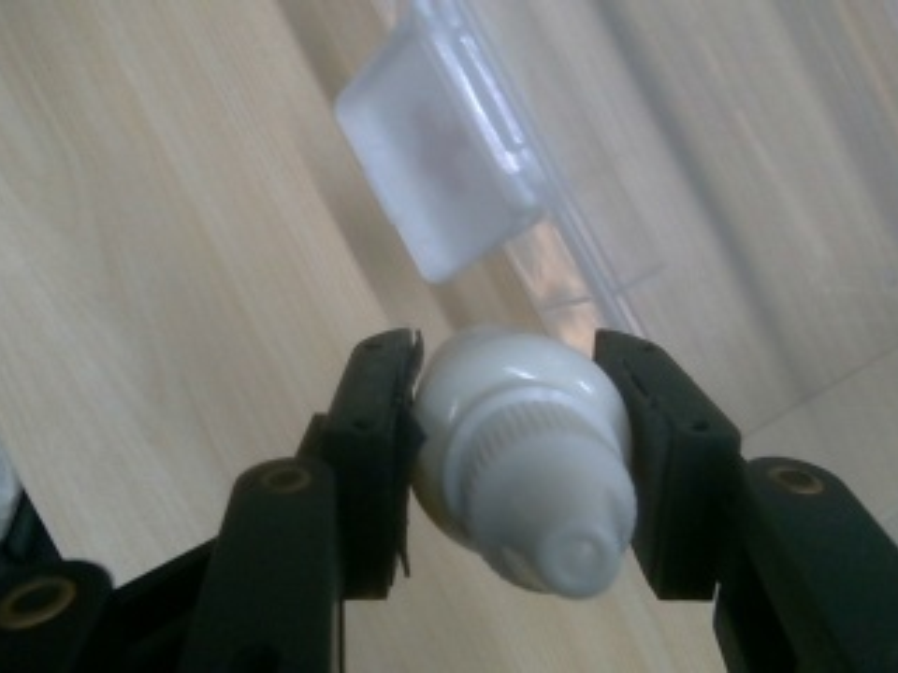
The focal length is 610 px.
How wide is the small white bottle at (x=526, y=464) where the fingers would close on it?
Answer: roughly 2.8 cm
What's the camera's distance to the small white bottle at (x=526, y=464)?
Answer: roughly 7.0 cm
